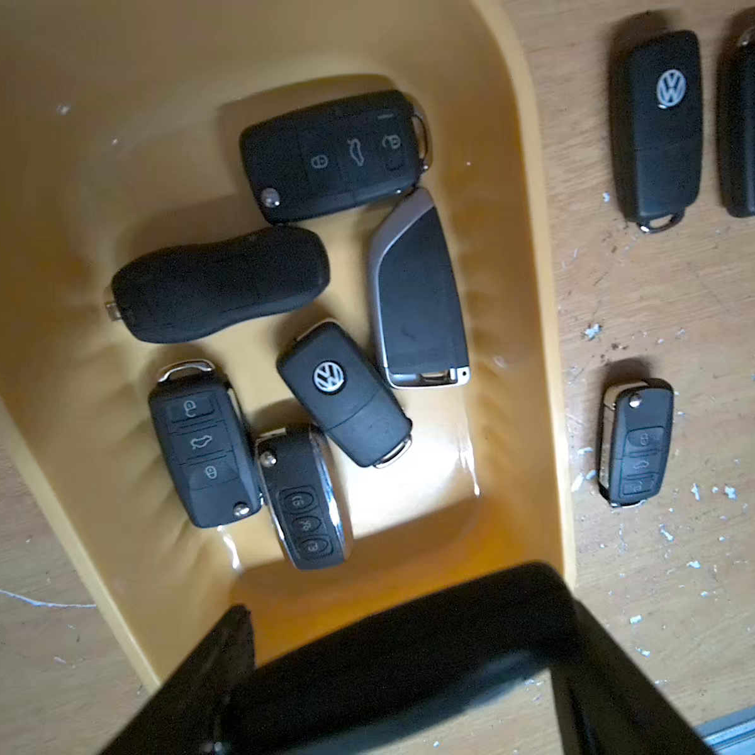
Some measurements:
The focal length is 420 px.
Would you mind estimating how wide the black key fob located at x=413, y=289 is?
3.6 cm.
